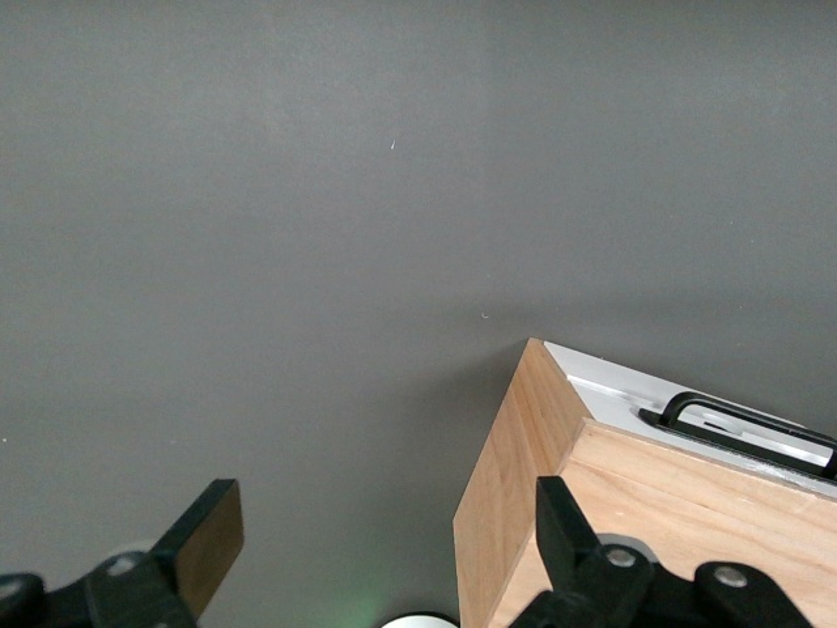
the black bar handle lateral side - right
